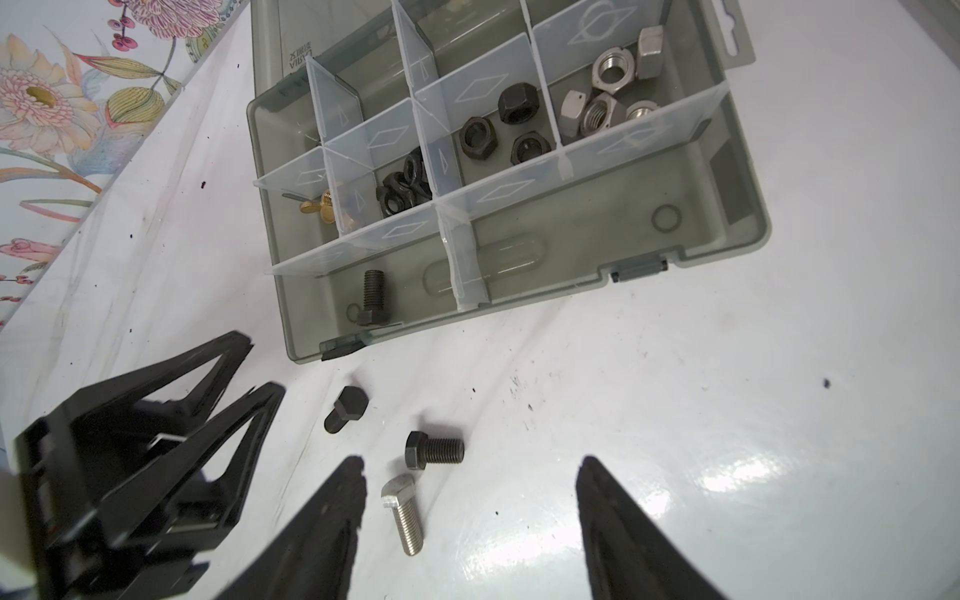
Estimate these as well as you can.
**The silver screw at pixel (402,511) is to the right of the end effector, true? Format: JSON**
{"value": false}

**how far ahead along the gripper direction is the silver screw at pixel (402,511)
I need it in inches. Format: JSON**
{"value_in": 3.7}

